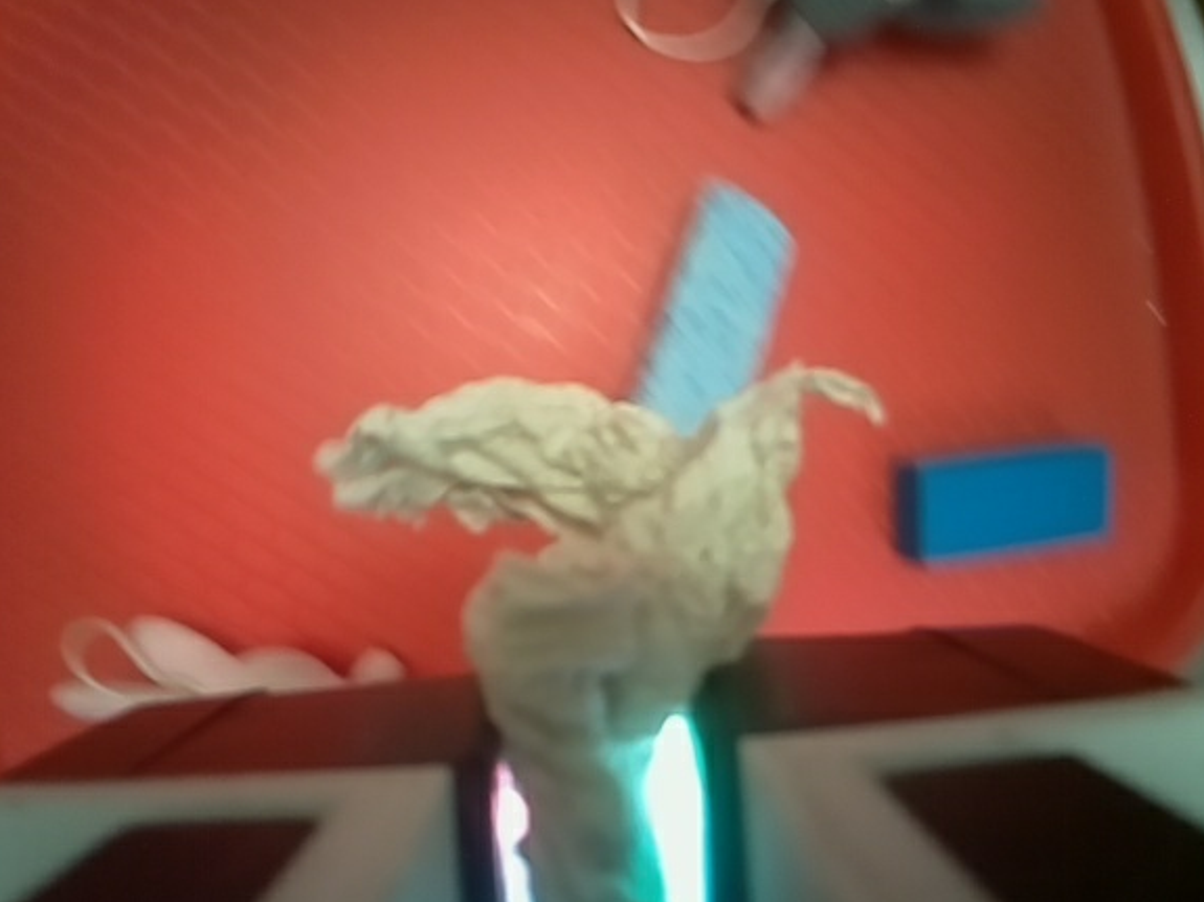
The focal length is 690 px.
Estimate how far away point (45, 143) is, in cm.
16.2
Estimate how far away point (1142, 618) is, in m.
0.210
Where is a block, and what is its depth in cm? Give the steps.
Pixel: (1001, 501)
Endpoints: (894, 515), (1112, 489)
Size in the image = sqrt((1112 - 894)^2 + (515 - 489)^2) = 220 px
Physical size: about 6.4 cm
Distance from the camera = focal length * physical size / size in the image = 690 * 6.4 / 220 = 20.1 cm
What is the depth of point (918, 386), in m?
0.192
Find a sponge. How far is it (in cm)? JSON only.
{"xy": [715, 310], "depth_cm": 16.7}
